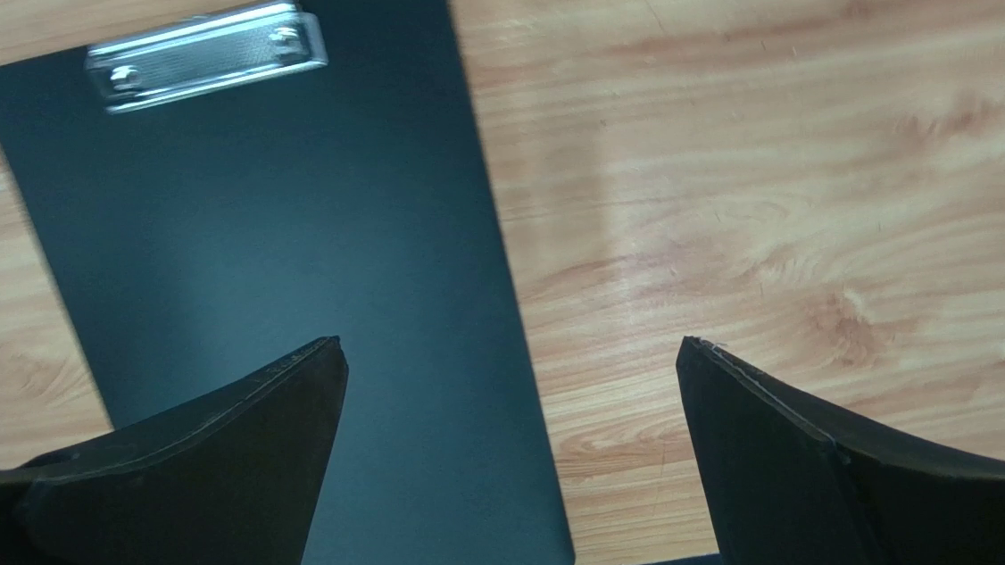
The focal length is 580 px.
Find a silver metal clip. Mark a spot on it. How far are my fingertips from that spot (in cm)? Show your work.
Where the fingertips would meet: pixel (510, 353), depth: about 14.9 cm
Silver metal clip: pixel (220, 51), depth: about 25.6 cm
Forward = object depth - fingertip depth = 25.6 - 14.9 = 10.7 cm
Right of the fingertips: about -13.0 cm
Down from the fingertips: about -12.3 cm
Total distance = sqrt(forward^2 + right^2 + down^2) = sqrt(10.7^2 + (-13.0)^2 + (-12.3)^2) = 20.9 cm
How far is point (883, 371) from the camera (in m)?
0.284
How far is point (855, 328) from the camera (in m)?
0.280
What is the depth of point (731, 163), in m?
0.264
